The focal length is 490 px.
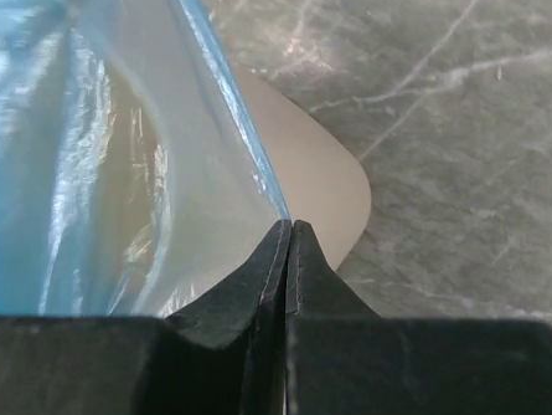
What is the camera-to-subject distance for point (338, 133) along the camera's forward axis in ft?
1.31

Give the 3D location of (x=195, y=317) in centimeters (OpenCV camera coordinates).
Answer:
(-1.3, 1.7, 8.1)

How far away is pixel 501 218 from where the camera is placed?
34.1 centimetres

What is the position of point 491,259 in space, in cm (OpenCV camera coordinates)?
(15.6, 3.7, 34.5)

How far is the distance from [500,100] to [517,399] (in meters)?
0.35

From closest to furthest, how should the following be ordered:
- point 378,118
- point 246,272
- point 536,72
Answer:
point 246,272
point 536,72
point 378,118

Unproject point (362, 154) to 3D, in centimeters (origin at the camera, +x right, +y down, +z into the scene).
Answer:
(7.0, -4.3, 38.8)

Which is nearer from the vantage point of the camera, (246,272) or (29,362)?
(29,362)

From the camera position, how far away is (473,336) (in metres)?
0.03

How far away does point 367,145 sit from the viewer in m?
0.39

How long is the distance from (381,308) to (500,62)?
0.676 ft

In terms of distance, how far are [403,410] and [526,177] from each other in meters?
0.35

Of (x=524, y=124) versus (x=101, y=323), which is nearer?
(x=101, y=323)

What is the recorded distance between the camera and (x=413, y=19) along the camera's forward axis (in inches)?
14.39

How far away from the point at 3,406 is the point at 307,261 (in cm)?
8.0

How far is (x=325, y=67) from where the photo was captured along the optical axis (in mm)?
401

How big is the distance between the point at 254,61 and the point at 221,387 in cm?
40.7

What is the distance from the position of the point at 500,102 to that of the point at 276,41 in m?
0.20

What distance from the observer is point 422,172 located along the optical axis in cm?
36.6

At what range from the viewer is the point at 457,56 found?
0.35 meters

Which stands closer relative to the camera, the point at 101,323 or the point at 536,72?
the point at 101,323

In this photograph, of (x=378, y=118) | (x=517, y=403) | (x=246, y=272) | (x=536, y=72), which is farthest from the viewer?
(x=378, y=118)

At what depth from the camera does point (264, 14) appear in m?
0.43
